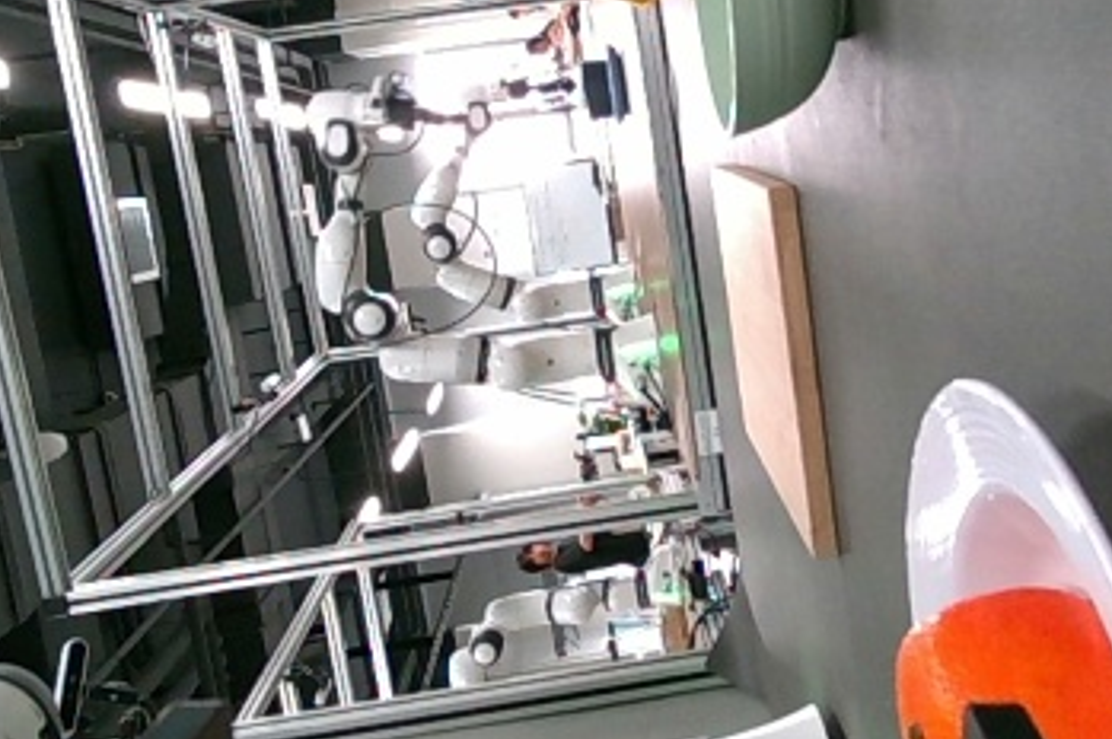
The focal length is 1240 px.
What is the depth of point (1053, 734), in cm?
29.3
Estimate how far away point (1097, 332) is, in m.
0.32
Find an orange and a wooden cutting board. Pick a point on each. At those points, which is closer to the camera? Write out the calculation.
Orange: pixel (1033, 648), depth ≈ 30.5 cm
Wooden cutting board: pixel (756, 208), depth ≈ 80.5 cm
Comparison: 30.5 < 80.5
Answer: orange
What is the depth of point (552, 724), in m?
1.47
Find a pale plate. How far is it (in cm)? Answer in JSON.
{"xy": [970, 479], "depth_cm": 34.4}
